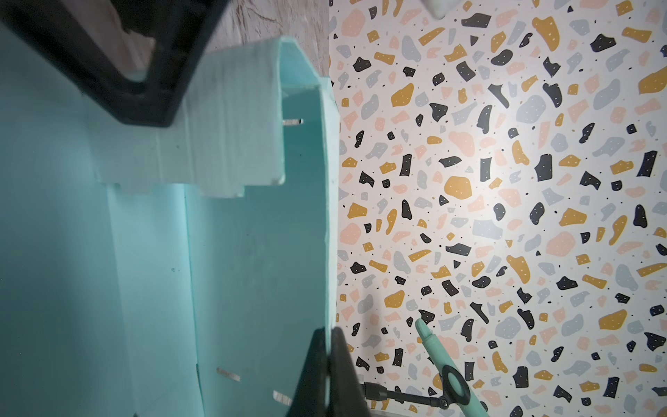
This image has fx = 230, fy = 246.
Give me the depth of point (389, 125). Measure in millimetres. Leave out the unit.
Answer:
594
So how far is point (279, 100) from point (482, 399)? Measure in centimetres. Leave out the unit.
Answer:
88.4
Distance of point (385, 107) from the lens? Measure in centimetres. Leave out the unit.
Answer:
59.1
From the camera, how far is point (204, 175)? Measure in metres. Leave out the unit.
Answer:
0.081
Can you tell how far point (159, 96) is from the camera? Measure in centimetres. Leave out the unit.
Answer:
6.8
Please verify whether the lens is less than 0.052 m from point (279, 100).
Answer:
No.
